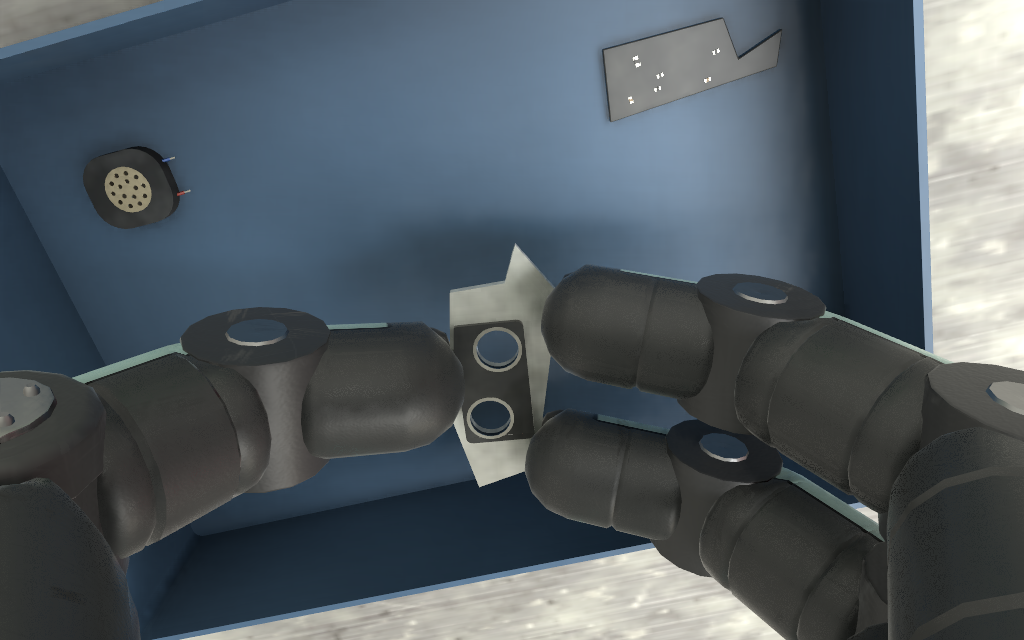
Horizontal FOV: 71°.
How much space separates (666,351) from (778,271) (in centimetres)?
7.2

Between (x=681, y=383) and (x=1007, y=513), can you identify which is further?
(x=681, y=383)

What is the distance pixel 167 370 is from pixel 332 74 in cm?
8.2

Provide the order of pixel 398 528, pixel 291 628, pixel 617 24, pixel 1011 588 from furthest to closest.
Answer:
pixel 291 628 > pixel 398 528 > pixel 617 24 > pixel 1011 588

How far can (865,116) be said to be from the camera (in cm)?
14.2

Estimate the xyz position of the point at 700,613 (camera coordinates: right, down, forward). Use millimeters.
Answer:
(58, 90, 219)

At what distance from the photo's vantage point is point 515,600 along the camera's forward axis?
0.713ft

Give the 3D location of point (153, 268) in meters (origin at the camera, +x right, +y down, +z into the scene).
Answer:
(-0.088, -0.013, 0.175)

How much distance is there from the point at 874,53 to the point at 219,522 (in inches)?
7.85

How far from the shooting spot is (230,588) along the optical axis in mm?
181

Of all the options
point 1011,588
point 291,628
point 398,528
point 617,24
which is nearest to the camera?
point 1011,588

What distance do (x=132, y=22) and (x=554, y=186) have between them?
89 millimetres

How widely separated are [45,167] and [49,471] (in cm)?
11.2

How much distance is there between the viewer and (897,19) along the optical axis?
12.2 cm

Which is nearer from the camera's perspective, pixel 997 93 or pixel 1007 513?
pixel 1007 513

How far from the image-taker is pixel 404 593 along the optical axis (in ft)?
0.541

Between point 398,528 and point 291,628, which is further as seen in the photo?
point 291,628

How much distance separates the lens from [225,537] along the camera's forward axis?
0.203 meters

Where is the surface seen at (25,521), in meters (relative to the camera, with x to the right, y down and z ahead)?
(-0.050, 0.021, 0.073)

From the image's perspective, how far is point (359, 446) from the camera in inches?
4.86

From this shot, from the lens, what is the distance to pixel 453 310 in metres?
0.138

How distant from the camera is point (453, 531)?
0.180m

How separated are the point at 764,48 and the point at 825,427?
91 mm
